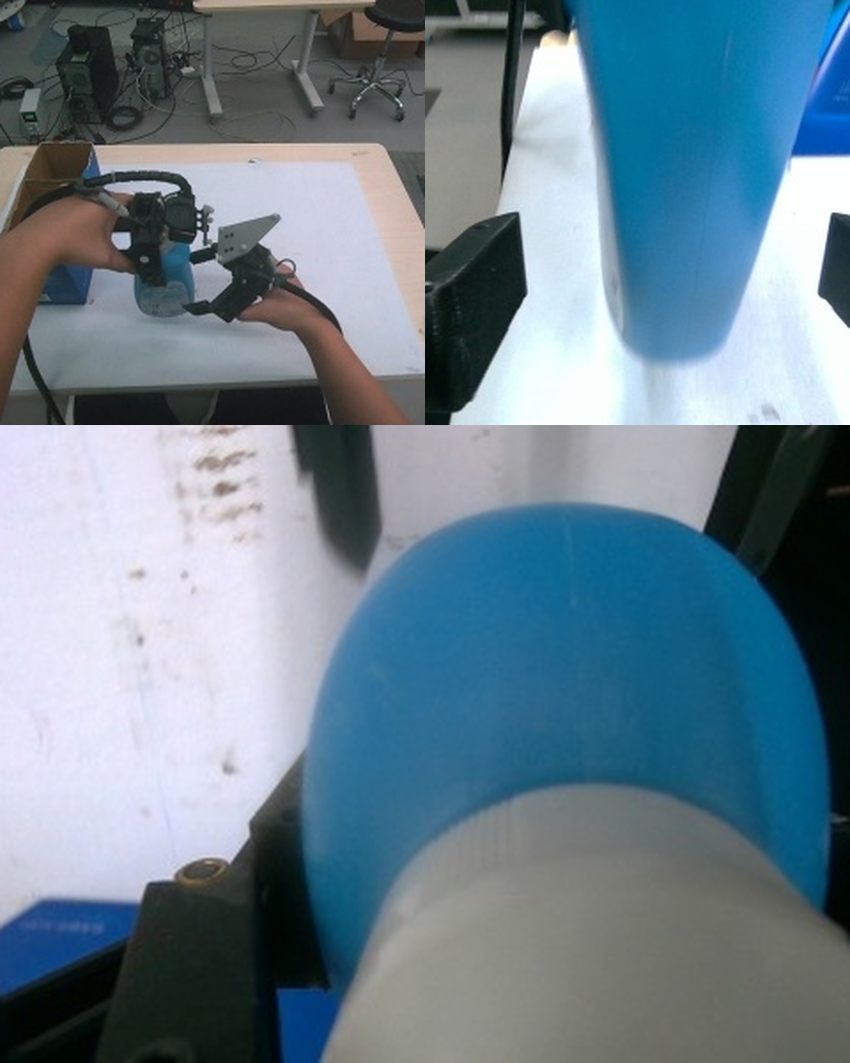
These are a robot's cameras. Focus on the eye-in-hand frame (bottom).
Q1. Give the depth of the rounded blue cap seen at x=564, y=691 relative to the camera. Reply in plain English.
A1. 7.4 cm from the camera.

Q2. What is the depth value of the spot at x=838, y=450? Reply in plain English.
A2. Estimated at 29.4 cm.

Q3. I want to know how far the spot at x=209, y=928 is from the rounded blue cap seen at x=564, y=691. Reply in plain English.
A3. I get 5.5 cm.

